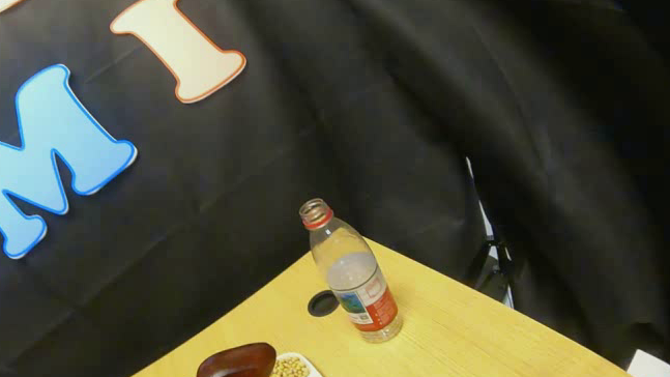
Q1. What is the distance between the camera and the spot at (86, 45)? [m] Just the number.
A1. 0.464

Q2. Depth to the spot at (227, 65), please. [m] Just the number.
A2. 0.592

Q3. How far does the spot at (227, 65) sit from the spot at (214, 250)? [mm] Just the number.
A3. 411

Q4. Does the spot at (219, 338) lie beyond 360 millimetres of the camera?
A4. yes

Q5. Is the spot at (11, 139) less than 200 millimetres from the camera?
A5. no

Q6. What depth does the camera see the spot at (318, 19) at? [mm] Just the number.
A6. 642

